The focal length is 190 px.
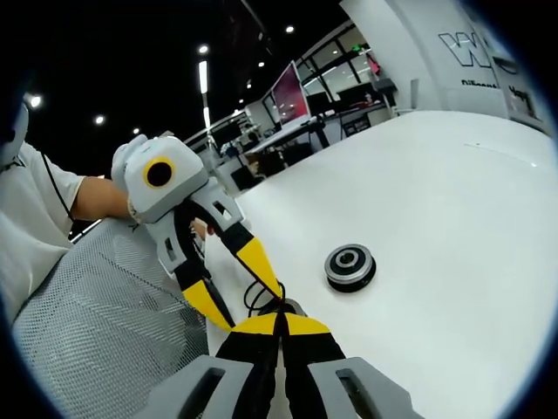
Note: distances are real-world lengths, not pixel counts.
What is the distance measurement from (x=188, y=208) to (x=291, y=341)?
0.494ft

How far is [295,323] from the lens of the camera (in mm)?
92

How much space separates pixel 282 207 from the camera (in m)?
0.335

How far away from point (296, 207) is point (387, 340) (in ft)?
0.809

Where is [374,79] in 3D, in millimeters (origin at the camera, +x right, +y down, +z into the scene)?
(1014, -1536, 1388)

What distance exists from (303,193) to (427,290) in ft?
0.891

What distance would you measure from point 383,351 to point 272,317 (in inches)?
3.13

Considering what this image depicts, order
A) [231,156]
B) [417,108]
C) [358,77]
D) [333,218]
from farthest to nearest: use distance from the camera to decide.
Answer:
[231,156], [358,77], [417,108], [333,218]

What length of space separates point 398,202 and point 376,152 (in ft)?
0.699

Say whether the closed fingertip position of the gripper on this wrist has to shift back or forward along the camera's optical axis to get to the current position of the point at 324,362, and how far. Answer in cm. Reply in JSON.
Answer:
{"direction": "back", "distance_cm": 7.2}

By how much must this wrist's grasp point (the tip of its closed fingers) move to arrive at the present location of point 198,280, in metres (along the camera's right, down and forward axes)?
(-0.069, -0.015, 0.002)

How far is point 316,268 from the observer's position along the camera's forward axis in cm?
17.9

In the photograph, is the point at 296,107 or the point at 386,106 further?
the point at 386,106

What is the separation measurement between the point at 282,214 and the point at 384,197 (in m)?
0.164

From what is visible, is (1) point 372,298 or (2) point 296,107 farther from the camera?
(2) point 296,107

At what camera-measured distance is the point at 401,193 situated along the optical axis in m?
0.203

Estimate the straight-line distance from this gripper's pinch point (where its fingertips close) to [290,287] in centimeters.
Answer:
4.8

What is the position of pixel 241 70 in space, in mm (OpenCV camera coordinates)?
(-760, -2846, 2584)

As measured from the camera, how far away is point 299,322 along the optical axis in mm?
93

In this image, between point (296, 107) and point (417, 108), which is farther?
point (417, 108)

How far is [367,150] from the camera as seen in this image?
1.263 ft

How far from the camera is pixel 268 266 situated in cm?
13.7

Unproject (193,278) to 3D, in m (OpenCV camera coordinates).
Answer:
(-0.069, 0.046, 0.128)

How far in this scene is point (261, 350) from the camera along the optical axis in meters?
0.063

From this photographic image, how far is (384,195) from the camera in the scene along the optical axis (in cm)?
21.7

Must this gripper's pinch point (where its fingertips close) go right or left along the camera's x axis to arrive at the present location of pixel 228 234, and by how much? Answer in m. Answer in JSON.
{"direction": "left", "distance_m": 0.047}

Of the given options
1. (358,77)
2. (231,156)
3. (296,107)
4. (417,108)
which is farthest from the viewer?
(231,156)
